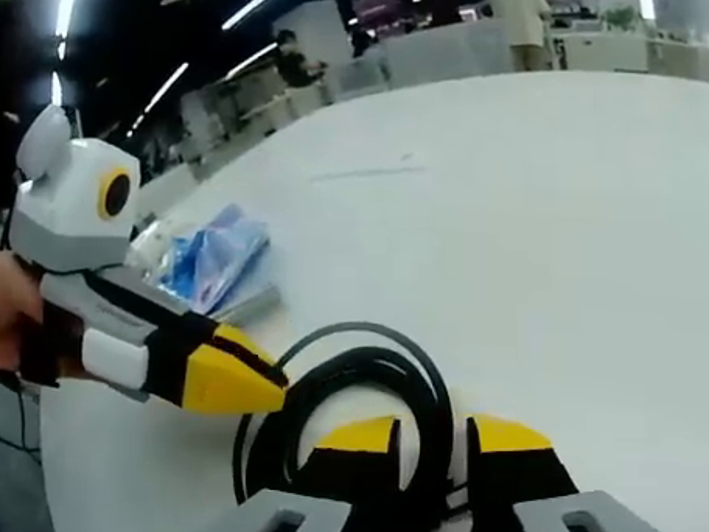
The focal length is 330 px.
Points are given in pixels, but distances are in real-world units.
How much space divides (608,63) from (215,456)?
308.2cm

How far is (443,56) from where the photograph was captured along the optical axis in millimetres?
936

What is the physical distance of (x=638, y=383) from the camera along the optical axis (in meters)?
0.093

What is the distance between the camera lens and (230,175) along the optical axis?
75.1 centimetres

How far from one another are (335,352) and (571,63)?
2.932m

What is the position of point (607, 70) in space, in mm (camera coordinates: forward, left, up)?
(1706, -1910, 1630)

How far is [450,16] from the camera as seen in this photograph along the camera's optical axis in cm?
239.7

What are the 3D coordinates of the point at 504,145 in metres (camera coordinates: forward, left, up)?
(0.317, -0.159, 0.135)

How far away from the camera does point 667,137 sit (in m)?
0.218

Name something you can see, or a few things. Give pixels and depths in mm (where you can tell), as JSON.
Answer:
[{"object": "cable", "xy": [353, 405]}, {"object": "packet", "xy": [213, 257], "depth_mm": 255}]

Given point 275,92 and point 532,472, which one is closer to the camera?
point 532,472

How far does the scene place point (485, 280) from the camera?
0.587ft

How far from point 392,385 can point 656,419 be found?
0.120m

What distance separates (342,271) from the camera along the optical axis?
24.3cm

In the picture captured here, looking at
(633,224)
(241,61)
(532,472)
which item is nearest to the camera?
(532,472)

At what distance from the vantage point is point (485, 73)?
89.2 cm

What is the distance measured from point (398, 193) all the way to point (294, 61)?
375.0 centimetres

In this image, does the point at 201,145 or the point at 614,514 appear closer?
the point at 614,514
